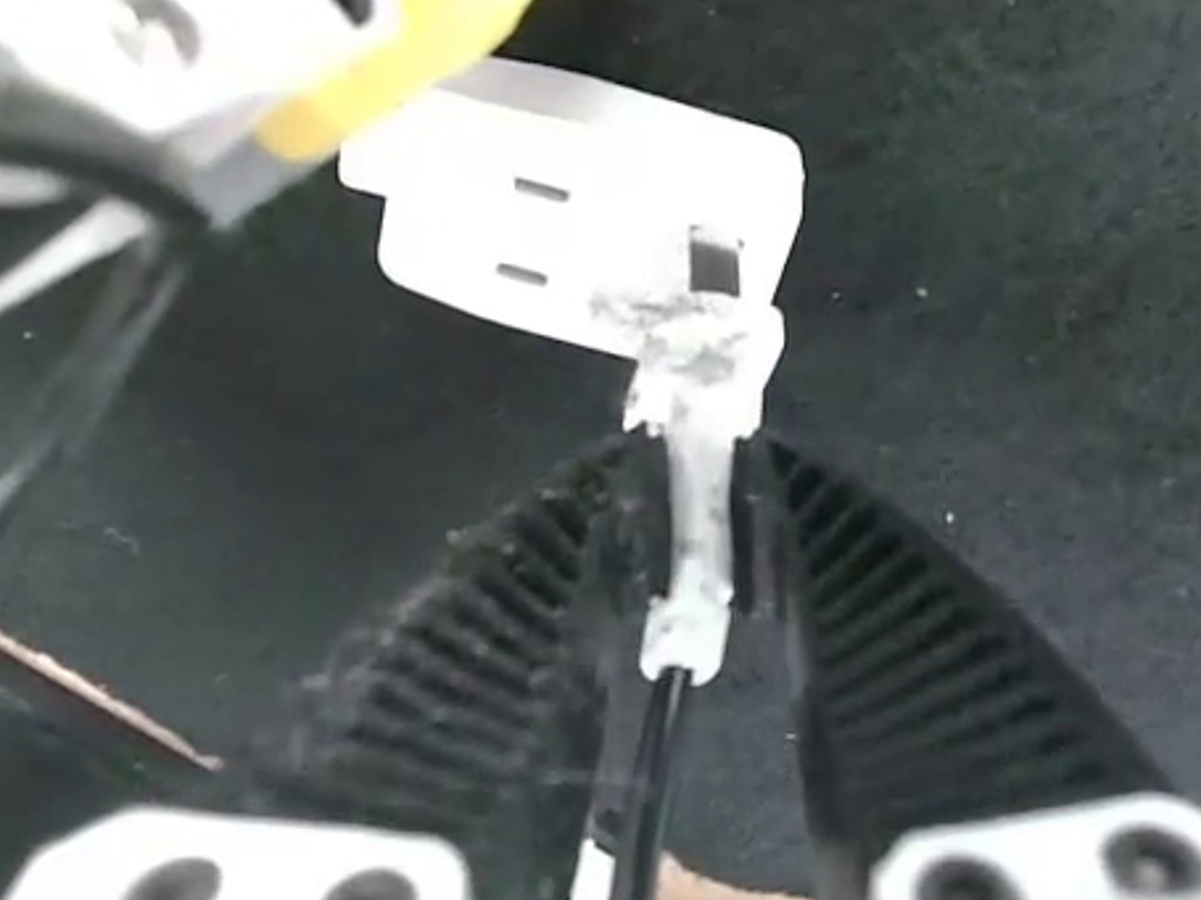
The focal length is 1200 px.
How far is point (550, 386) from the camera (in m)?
0.176
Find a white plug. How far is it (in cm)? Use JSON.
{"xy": [547, 193], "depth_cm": 15.0}
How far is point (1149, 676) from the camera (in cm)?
19.6
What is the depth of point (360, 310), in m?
0.171
